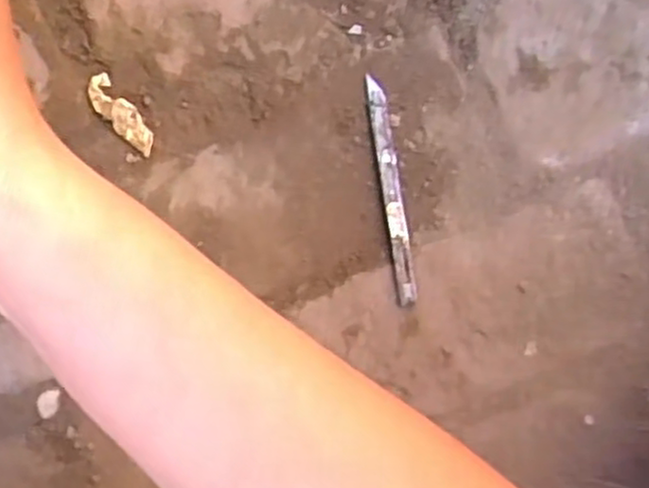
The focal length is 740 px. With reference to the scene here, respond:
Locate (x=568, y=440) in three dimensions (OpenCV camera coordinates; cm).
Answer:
(16.0, 12.9, 48.5)

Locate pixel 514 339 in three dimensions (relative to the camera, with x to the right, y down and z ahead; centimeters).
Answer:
(12.1, 6.1, 47.2)

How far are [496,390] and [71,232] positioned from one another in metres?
0.367

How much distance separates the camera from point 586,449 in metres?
0.488

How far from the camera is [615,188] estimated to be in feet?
1.511

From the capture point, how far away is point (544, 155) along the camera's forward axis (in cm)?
45.3

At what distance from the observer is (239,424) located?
17.7cm

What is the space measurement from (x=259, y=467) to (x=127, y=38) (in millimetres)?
327

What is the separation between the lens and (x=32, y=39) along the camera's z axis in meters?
0.438

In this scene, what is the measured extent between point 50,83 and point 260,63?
0.127 metres

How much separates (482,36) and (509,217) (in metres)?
0.111

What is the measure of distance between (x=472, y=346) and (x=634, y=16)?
0.726ft

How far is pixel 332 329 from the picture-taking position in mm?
475

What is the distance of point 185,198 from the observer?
0.458 m

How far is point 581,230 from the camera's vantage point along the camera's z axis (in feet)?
1.517

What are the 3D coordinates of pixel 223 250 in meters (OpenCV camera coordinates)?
(-0.063, 0.004, 0.464)

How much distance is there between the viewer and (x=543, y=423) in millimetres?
483

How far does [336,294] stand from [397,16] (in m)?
0.174
